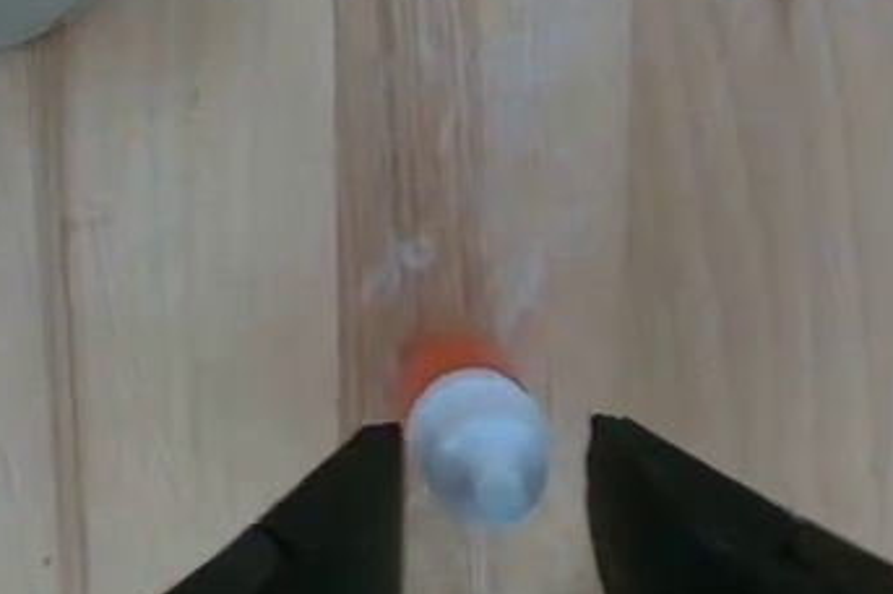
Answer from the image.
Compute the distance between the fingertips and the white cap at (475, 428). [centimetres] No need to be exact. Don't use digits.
One centimetre.

